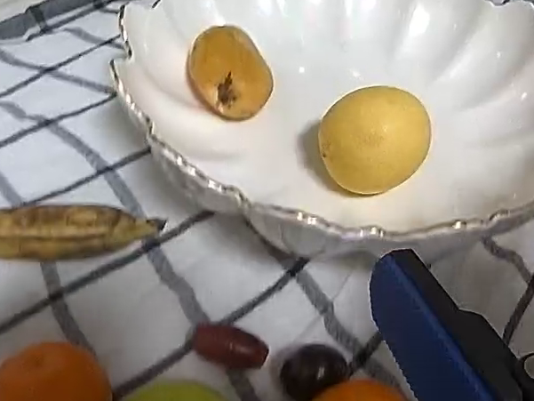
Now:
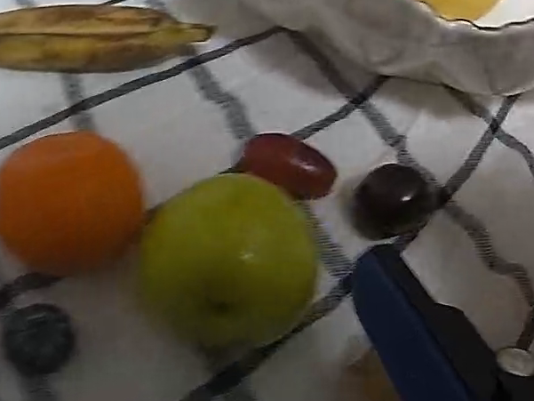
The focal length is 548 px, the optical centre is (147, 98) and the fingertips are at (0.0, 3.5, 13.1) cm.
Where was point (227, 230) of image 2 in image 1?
out of view
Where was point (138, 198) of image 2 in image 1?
[105, 393]
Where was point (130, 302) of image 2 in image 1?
out of view
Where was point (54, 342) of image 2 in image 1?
out of view
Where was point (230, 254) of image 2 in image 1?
out of view
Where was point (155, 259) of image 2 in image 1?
out of view
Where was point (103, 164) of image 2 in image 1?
[75, 372]
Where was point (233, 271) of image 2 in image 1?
out of view
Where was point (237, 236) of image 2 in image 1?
out of view
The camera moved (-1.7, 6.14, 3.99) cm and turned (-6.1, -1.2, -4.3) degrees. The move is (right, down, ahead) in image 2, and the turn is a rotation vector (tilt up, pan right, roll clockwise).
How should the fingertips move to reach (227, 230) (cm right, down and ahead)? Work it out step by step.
Match in image 1: out of view, so can't triangulate
Depth ~ 12.8 cm
Right of the camera = (x - centre x) * depth / focal length = (227 - 147) * 12.8 / 548 = 1.9 cm
Down from the camera = (y - centre y) * depth / focal length = (230 - 98) * 12.8 / 548 = 3.1 cm
Offset = (right, down, depth) - fingertips = (1.9, 3.1, 12.8) - (0.0, 3.5, 13.1) = (1.9, -0.4, -0.3) cm
Between the fingers? yes
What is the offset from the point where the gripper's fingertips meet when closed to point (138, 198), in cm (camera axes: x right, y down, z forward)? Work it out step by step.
Match in image 1: (105, 393)
Lens distortion: too large to triangulate
Depth ~ 15.8 cm
Right of the camera = (x - centre x) * depth / focal length = (138 - 147) * 15.8 / 548 = -0.3 cm
Down from the camera = (y - centre y) * depth / focal length = (198 - 98) * 15.8 / 548 = 2.9 cm
Offset = (right, down, depth) - fingertips = (-0.3, 2.9, 15.8) - (0.0, 3.5, 13.1) = (-0.3, -0.6, 2.7) cm
Between the fingers? no
